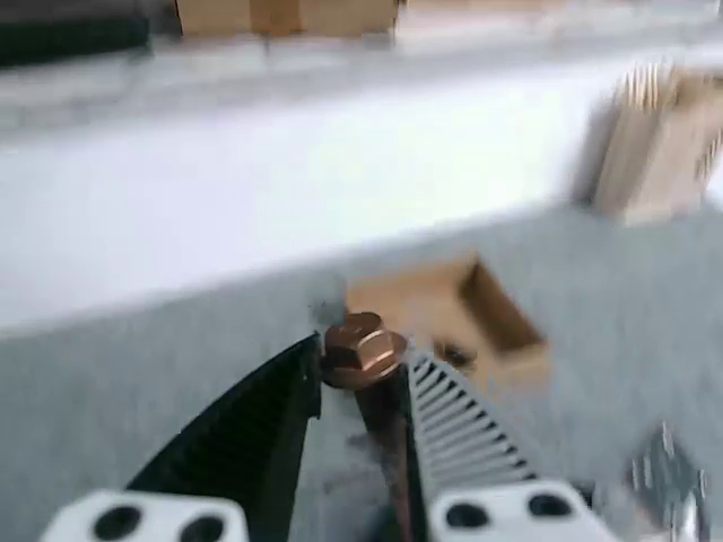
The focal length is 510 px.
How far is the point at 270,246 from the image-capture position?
0.585 metres

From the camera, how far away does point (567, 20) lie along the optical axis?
522 millimetres

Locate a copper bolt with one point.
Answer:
[362,349]

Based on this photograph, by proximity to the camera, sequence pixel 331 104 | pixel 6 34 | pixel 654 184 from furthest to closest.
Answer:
pixel 654 184 > pixel 331 104 > pixel 6 34

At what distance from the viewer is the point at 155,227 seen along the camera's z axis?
520 millimetres

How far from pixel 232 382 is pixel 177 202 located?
0.612 ft

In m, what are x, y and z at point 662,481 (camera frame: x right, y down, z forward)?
(0.245, 0.172, 0.414)

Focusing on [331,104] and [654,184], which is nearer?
[331,104]

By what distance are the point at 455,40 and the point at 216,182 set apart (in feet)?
0.882

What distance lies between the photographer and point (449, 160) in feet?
1.953

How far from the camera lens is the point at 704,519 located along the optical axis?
0.389 m

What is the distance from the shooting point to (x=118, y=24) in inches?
15.76

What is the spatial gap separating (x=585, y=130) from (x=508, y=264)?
0.638ft

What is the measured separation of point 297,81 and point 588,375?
39.4 centimetres

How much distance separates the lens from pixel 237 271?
592mm

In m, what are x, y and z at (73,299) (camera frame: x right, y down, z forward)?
(-0.304, 0.032, 0.541)

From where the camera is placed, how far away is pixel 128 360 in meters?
0.519

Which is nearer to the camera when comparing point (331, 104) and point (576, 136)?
point (331, 104)
